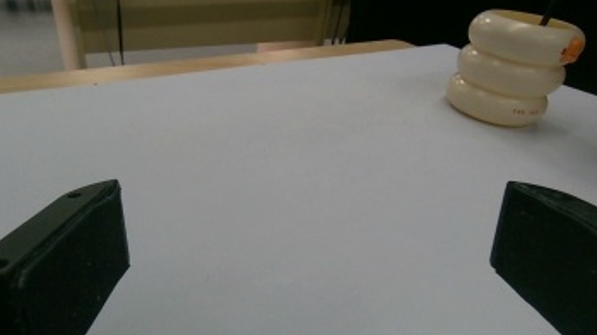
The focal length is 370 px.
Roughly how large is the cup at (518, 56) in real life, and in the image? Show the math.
Actual size ≈ 12.6 cm
Endpoints: (493, 121), (535, 15)
Apparent size = √((535 - 493)² + (121 - 15)²) = 114 px
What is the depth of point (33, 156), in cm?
25.7
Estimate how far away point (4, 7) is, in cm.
292.9
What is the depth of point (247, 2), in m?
1.635
